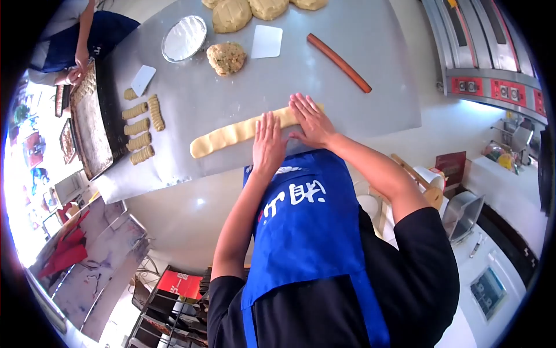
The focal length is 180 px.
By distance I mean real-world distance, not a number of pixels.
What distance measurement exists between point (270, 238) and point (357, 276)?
7.25 inches

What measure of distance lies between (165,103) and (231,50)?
346mm

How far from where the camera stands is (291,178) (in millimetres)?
486

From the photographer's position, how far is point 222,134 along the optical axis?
580 millimetres

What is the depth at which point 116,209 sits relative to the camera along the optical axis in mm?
1490

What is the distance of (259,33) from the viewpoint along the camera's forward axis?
1.523ft

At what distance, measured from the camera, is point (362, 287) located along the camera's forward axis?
16.8cm

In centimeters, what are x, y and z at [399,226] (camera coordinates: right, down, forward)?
(20.8, 9.6, 25.0)

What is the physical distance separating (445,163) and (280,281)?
2.03 metres

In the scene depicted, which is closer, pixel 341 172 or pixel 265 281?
pixel 265 281

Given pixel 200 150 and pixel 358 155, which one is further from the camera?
pixel 200 150

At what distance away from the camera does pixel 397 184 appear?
0.34 m

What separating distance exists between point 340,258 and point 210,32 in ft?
2.42

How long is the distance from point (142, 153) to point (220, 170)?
1.245ft

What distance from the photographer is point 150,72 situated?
501mm

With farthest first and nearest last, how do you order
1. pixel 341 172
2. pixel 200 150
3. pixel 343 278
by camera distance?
1. pixel 200 150
2. pixel 341 172
3. pixel 343 278

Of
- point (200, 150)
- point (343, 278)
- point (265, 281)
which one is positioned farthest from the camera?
point (200, 150)

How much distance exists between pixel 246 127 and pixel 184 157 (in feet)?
0.94

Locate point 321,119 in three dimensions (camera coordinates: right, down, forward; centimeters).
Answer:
(12.5, -15.3, 51.2)

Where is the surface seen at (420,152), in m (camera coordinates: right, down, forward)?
(1.371, -0.178, 1.333)

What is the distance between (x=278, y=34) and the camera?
46.6cm

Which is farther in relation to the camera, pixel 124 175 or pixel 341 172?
pixel 124 175

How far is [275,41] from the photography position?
1.560ft
